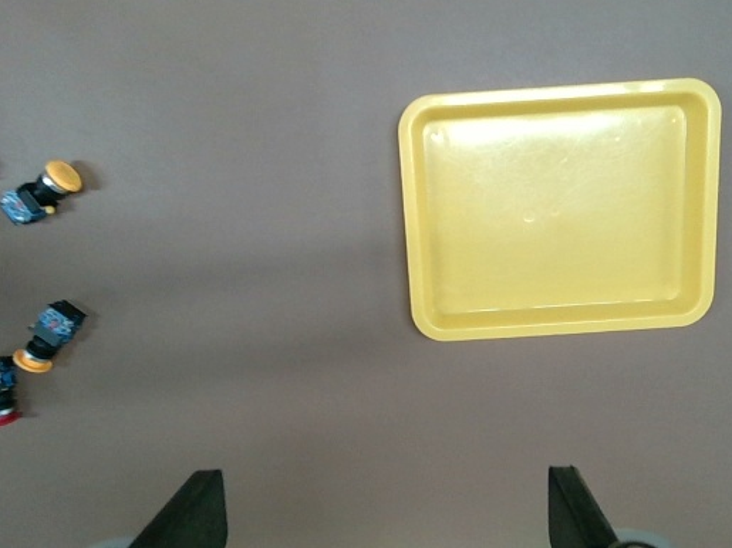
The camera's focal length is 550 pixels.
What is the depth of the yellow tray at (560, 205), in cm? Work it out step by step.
Real size ≈ 32.9 cm
Opposite edges: (406, 220), (715, 200)
Apparent size = √((715 - 406)² + (220 - 200)²) = 310 px
Distance = focal length · real size / apparent size = 550 · 32.9 / 310 = 58.4 cm
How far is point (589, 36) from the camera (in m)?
0.57
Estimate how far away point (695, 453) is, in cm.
66.7
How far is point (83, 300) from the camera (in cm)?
63.5
